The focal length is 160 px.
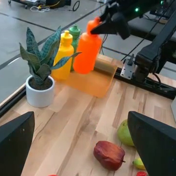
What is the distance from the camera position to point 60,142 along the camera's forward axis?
0.444 m

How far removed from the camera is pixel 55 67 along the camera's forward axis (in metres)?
0.453

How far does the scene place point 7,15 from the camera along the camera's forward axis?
330.7 cm

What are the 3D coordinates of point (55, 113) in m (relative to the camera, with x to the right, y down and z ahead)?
(-0.109, 0.085, 0.517)

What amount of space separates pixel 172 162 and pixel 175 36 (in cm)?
101.8

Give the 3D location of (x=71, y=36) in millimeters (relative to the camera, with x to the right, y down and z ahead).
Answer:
(-61, -187, 573)

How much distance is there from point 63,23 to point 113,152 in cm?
362.2

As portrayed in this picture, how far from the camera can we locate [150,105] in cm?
66.1

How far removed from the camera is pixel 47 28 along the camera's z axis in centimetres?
320.7

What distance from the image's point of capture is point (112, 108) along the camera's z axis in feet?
1.967

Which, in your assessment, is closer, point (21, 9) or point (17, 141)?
point (17, 141)

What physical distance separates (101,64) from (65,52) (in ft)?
0.758

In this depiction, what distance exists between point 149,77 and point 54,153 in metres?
0.603

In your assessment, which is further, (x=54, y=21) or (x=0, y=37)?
(x=54, y=21)

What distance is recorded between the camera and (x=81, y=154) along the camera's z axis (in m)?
0.431

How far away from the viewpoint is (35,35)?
2840 millimetres

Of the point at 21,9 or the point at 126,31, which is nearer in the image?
the point at 126,31
